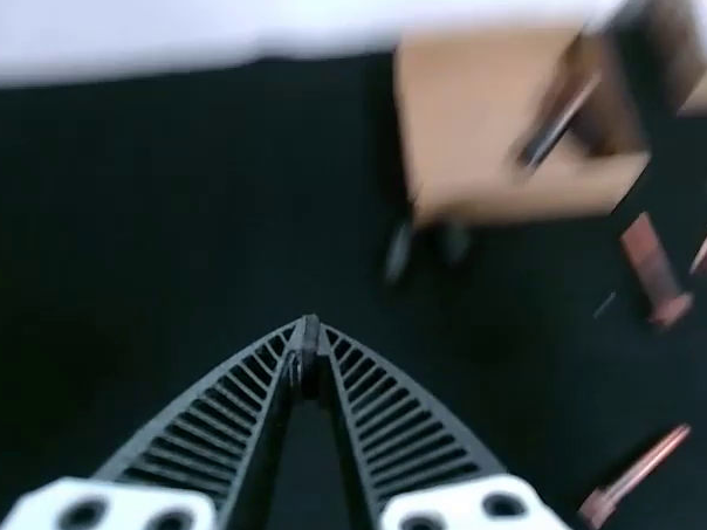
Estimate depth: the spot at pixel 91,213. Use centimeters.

36.8 centimetres

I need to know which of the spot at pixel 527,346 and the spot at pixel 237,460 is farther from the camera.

The spot at pixel 527,346

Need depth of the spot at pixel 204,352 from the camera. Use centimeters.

32.9 centimetres

